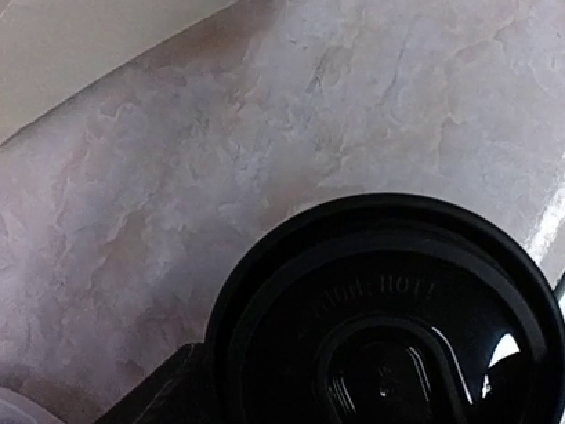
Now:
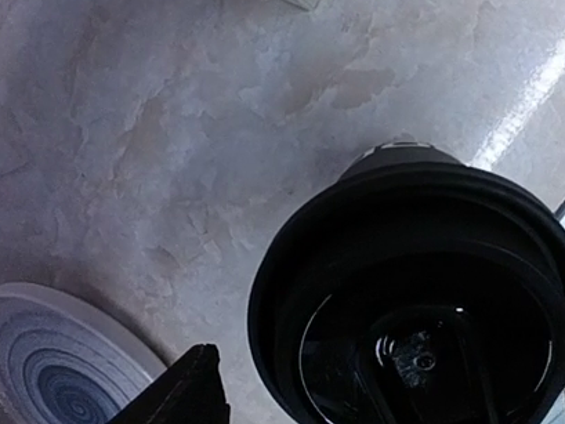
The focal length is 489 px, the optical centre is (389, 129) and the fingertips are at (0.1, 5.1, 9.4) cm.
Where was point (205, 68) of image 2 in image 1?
[187, 184]
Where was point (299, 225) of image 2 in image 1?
[263, 250]
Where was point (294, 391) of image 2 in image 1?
[245, 418]
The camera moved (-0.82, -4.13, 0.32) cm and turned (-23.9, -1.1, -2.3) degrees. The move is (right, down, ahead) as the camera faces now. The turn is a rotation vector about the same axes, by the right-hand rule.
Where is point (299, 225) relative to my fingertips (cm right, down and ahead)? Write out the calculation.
Same point in image 1: (263, 250)
Lens distortion: small
Corrected for the turn = (263, 250) rotated by (23.9, 1.1, 2.3) degrees = (274, 38)
Shift in y = 38 - 225 = -187 px
Pixels from centre = 38 - 129 = -91 px
Depth = (focal length * move down - pixels from centre * move ahead) / shift = (489 * (-4.13) - (-91) * 0.32) / (-187) = (-2019.57 - (-29.12)) / (-187) = -1990.45 / (-187) = 10.6 cm
Right of the camera = (x - centre x) * depth / focal length = (299 - 389) * 10.6 / 489 = -2.0 cm
Down from the camera = (y - centre y) * depth / focal length = (225 - 129) * 10.6 / 489 = 2.1 cm
From the fingertips = (right, down, depth) - fingertips = (-2.0, 2.1, 10.6) - (0.1, 5.1, 9.4) = (-2.1, -3.0, 1.2) cm
Between the fingers? no
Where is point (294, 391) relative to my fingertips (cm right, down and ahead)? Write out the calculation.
Same point in image 1: (245, 418)
Lens distortion: noticeable, but triangulation still works here
Corrected for the turn = (245, 418) rotated by (23.9, 1.1, 2.3) degrees = (267, 181)
Shift in y = 181 - 391 = -210 px
Pixels from centre = 181 - 129 = 52 px
Depth = (focal length * move down - pixels from centre * move ahead) / shift = (489 * (-4.13) - 52 * 0.32) / (-210) = (-2019.57 - 16.64) / (-210) = -2036.21 / (-210) = 9.7 cm
Right of the camera ≈ -2.1 cm
Down from the camera ≈ 5.8 cm
From the fingertips = (right, down, depth) - fingertips = (-2.1, 5.8, 9.7) - (0.1, 5.1, 9.4) = (-2.2, 0.7, 0.3) cm
Between the fingers? maybe
